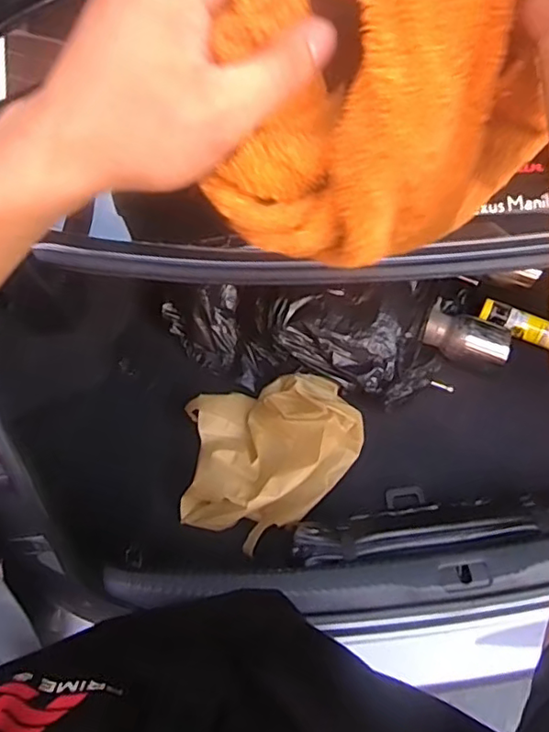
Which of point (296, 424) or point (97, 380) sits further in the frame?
point (97, 380)

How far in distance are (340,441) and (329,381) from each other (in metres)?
0.180

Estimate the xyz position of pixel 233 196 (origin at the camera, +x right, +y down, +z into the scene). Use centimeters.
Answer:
(-1.9, -7.9, 27.2)

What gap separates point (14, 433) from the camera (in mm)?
1048

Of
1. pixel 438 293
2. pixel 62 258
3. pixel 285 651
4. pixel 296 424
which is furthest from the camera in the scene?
pixel 438 293

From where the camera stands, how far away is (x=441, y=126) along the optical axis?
234 mm

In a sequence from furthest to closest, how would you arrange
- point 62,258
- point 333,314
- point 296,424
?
point 333,314 > point 296,424 > point 62,258

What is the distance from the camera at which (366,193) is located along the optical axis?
24.9 cm

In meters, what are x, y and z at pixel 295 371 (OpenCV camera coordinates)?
(0.041, 0.010, 1.150)

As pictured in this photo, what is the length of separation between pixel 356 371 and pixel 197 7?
896 mm

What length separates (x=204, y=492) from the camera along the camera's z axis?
0.973 m

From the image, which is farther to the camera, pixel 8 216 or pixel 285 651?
pixel 285 651

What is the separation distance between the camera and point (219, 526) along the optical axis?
3.309 ft

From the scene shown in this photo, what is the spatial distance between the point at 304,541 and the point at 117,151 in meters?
0.756

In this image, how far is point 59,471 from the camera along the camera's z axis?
105.5cm

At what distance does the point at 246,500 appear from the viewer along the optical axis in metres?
0.927

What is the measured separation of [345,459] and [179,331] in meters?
0.412

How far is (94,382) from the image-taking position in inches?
44.18

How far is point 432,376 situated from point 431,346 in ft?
0.202

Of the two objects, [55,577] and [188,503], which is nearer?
[55,577]

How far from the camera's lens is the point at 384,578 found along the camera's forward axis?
837 millimetres

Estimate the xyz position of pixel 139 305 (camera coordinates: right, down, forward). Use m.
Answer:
(-0.269, -0.119, 1.161)

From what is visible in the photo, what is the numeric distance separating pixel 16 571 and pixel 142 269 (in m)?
0.434
